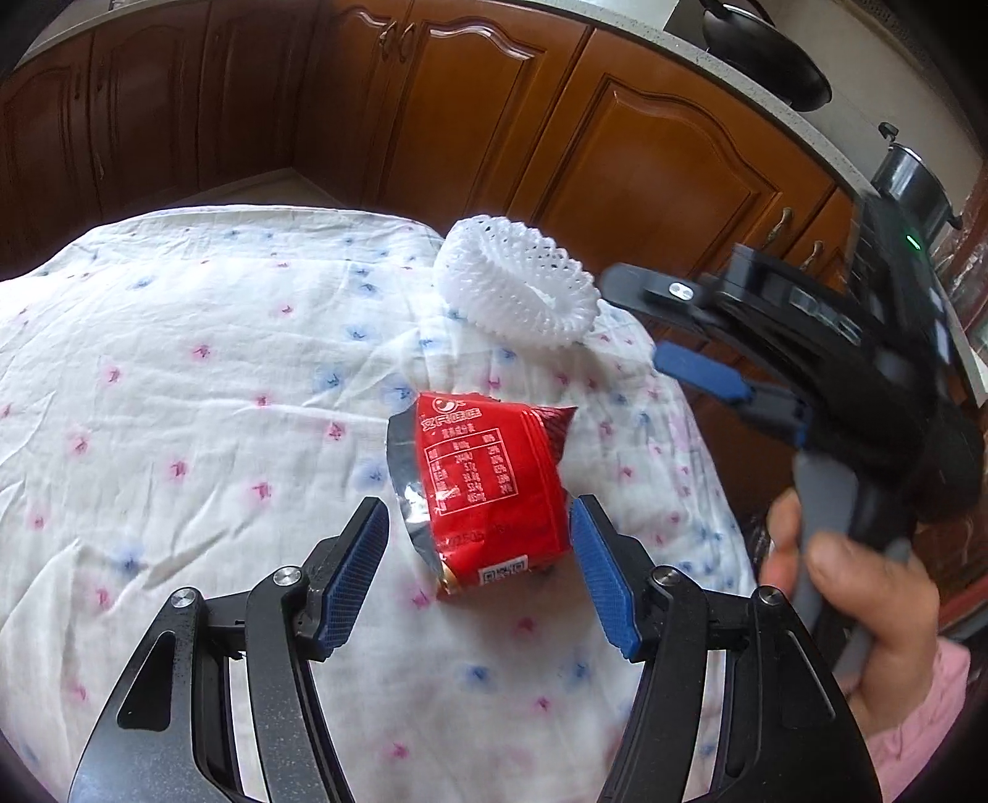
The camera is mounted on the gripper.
The flowered white cloth has a depth from the camera of 13 cm.
To grasp the red snack wrapper, the gripper must open about 4 cm.
